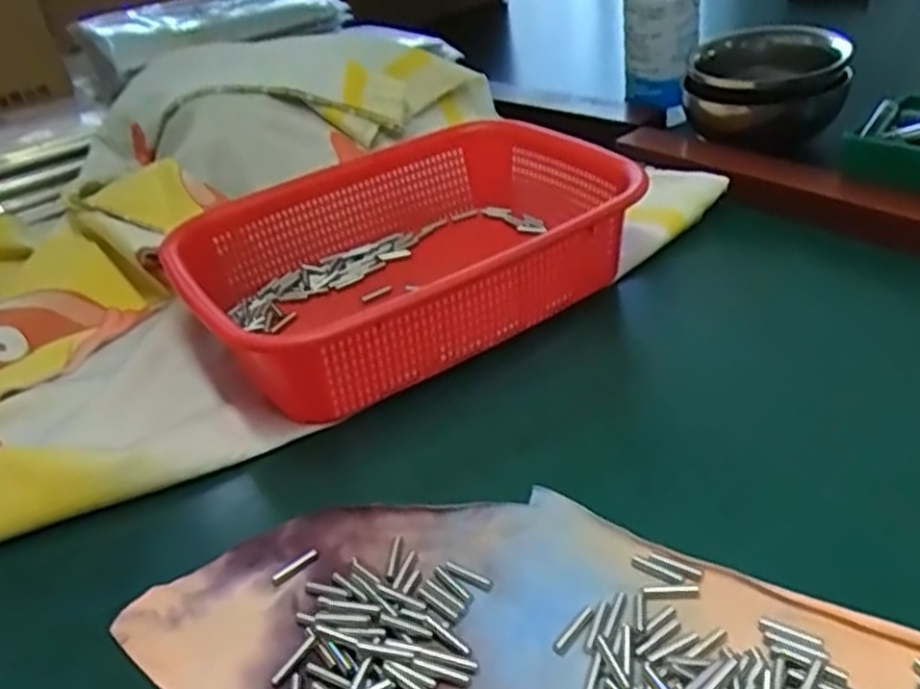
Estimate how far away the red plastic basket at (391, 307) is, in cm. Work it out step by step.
Edge pixels: (228, 351), (631, 160)
True size ≈ 30.1 cm
Size in the image = √((631 - 228)² + (351 - 160)²) = 446 px
Focal length ≈ 770 px
Depth = focal length × true size / size in the image = 770 × 30.1 / 446 = 52.0 cm
